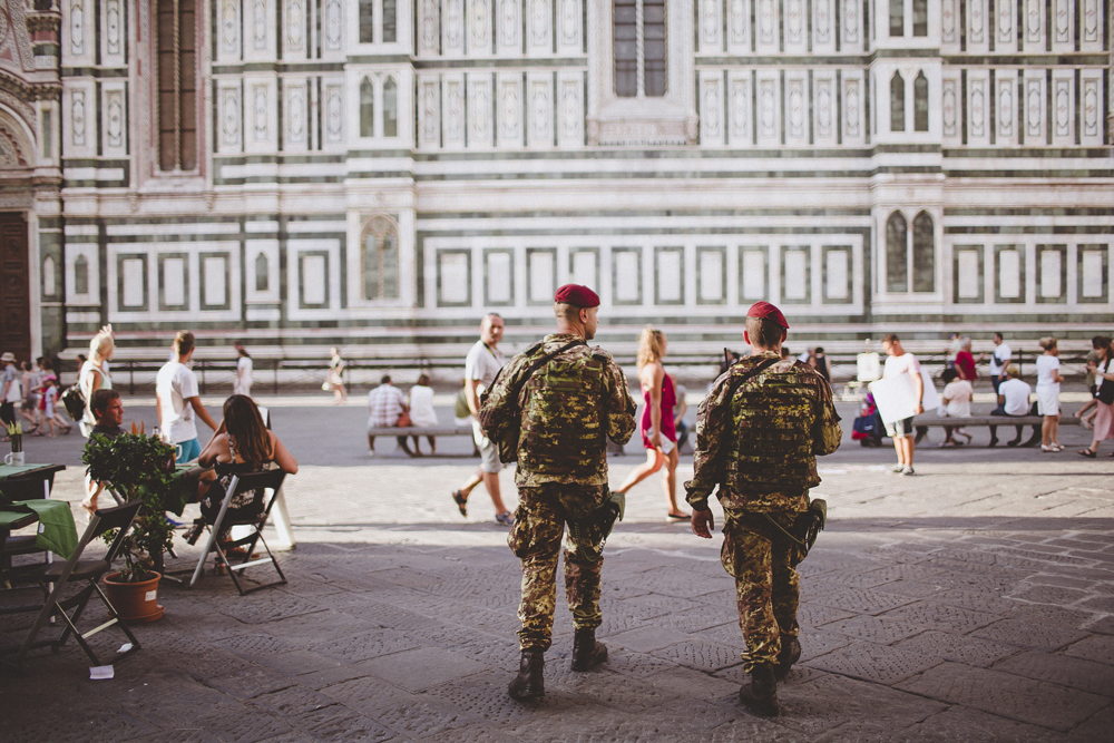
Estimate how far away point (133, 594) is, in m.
4.598
